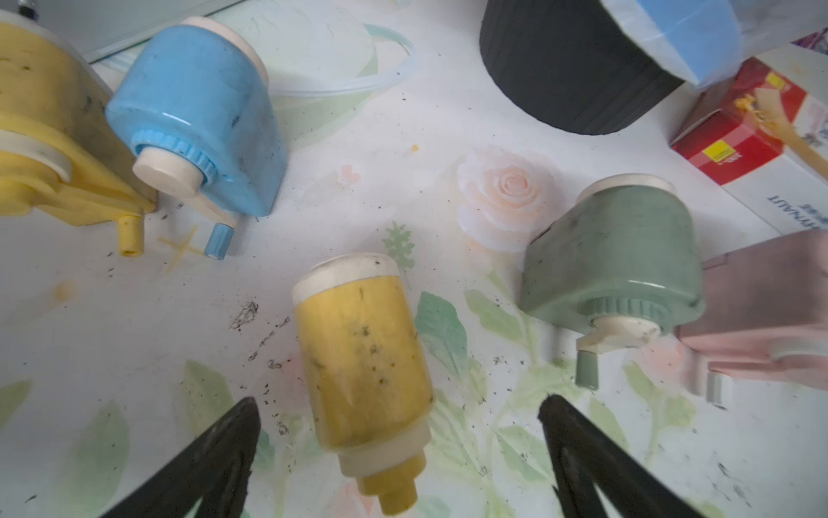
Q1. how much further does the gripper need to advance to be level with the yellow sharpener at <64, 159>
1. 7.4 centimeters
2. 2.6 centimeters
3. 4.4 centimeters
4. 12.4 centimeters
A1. 1

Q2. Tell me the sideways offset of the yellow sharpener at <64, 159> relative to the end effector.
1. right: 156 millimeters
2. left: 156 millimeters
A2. 2

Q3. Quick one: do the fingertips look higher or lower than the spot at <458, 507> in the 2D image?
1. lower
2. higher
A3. 2

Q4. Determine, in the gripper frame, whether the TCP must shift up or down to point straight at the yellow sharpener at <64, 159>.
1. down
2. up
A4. 2

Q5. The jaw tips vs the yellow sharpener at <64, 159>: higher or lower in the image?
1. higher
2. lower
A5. 2

